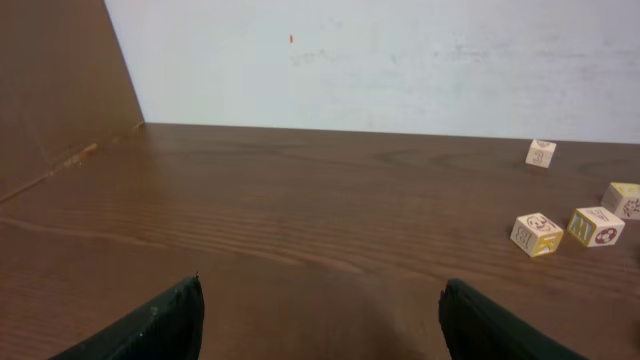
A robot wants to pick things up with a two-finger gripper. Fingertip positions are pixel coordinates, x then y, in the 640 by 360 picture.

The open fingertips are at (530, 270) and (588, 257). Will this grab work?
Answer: No

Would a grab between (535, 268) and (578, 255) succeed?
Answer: No

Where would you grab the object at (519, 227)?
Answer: [[493, 235], [575, 246]]

